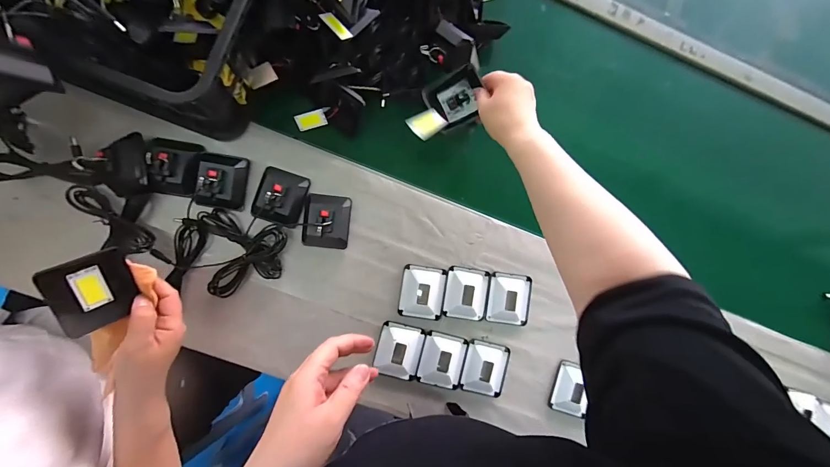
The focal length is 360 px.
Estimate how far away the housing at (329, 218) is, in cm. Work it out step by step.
Edges: (330, 195), (324, 248)
Actual size ≈ 7.7 cm
Size in the image = sqrt((330 - 324)^2 + (248 - 195)^2) = 53 px
Distance from the camera = focal length * actual size / size in the image = 360 * 7.7 / 53 = 52.3 cm
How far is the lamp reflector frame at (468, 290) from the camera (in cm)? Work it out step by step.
Edges: (469, 268), (462, 318)
Actual size ≈ 7.8 cm
Size in the image = sqrt((469 - 462)^2 + (318 - 268)^2) = 50 px
Distance from the camera = focal length * actual size / size in the image = 360 * 7.8 / 50 = 56.2 cm
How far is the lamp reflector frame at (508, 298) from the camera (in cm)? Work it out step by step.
Edges: (512, 274), (505, 323)
Actual size ≈ 7.9 cm
Size in the image = sqrt((512 - 505)^2 + (323 - 274)^2) = 49 px
Distance from the camera = focal length * actual size / size in the image = 360 * 7.9 / 49 = 58.0 cm
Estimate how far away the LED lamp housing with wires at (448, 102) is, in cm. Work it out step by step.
Edges: (407, 126), (482, 84)
Actual size ≈ 11.5 cm
Size in the image = sqrt((482 - 407)^2 + (126 - 84)^2) = 86 px
Distance from the camera = focal length * actual size / size in the image = 360 * 11.5 / 86 = 48.1 cm
